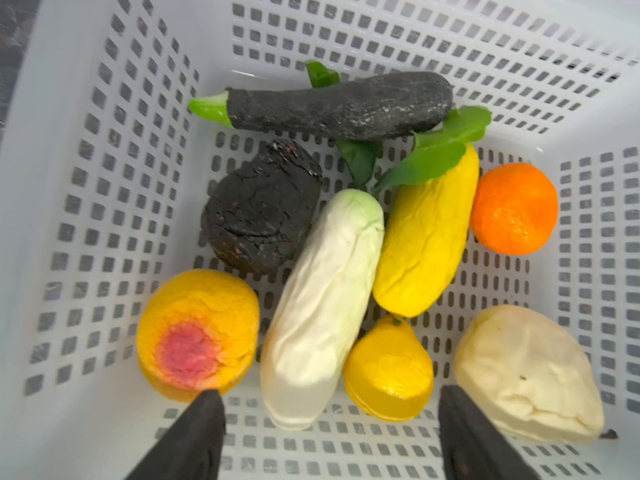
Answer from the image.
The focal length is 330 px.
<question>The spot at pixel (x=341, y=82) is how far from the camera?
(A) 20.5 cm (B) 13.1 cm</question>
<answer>(A)</answer>
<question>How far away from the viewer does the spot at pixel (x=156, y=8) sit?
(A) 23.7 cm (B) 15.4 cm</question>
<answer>(B)</answer>
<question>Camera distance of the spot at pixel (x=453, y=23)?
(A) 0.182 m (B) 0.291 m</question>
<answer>(A)</answer>
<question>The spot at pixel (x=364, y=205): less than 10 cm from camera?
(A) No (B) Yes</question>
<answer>(A)</answer>
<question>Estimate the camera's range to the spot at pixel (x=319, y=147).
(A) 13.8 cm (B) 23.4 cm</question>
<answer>(B)</answer>
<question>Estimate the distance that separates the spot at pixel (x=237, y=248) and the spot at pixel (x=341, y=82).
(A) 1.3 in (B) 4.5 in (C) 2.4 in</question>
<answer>(B)</answer>
